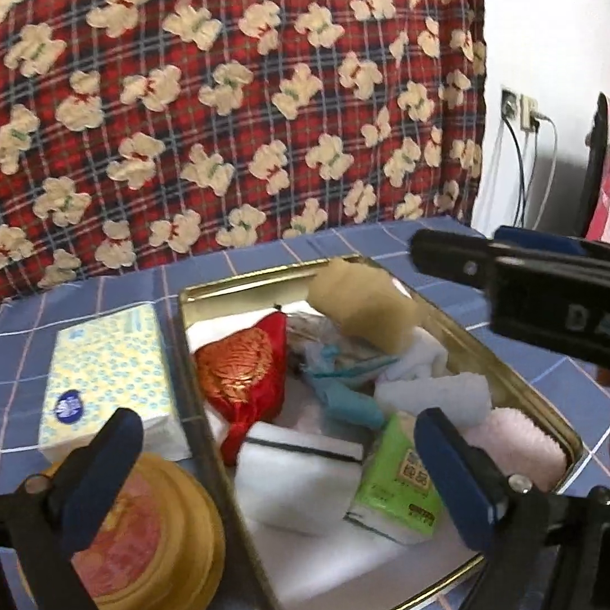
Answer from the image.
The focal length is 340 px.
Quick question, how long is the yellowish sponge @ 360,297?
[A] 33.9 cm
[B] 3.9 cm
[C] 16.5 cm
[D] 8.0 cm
D
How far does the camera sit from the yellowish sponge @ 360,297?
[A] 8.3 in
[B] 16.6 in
A
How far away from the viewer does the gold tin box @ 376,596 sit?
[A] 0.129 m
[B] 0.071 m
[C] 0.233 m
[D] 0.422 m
A
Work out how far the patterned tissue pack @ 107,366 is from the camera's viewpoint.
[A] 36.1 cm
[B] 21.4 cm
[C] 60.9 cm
B
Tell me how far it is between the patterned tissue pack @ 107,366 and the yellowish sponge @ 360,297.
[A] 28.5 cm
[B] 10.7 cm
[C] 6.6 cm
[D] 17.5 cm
D
